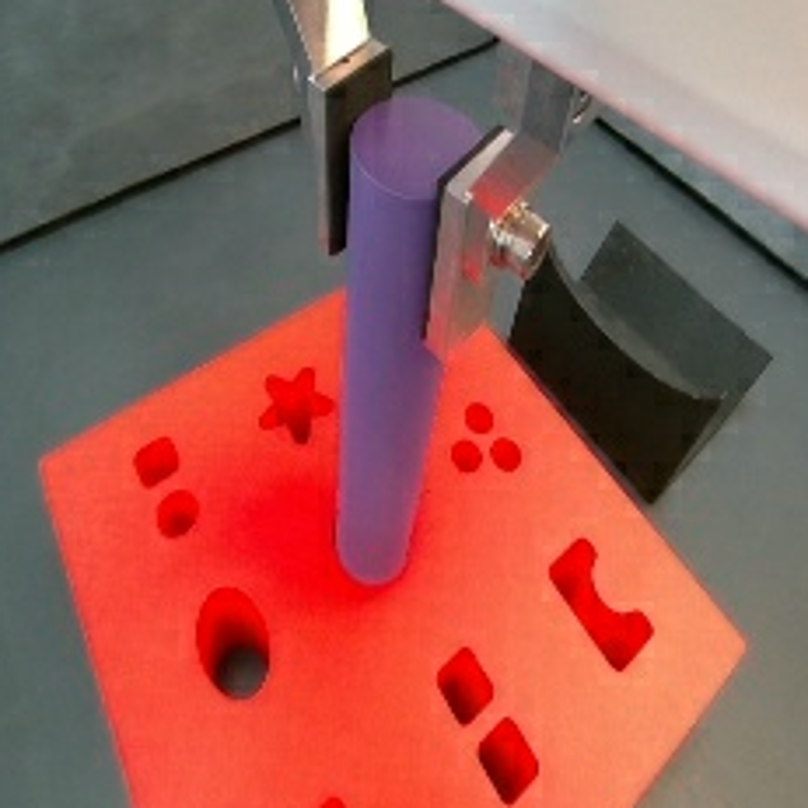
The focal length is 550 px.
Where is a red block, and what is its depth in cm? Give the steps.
Location: (540, 652)
Edge pixels: (120, 755), (612, 482)
Span in pixels = √((612 − 120)² + (755 − 482)²) = 563 px
Actual span ≈ 23.1 cm
Distance = focal length × actual span ÷ span in pixels = 550 × 23.1 ÷ 563 = 22.6 cm
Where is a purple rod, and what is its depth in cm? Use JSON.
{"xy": [400, 155], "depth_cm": 12.7}
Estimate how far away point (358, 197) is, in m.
0.129
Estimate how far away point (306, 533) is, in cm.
24.5
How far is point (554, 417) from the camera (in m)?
0.284
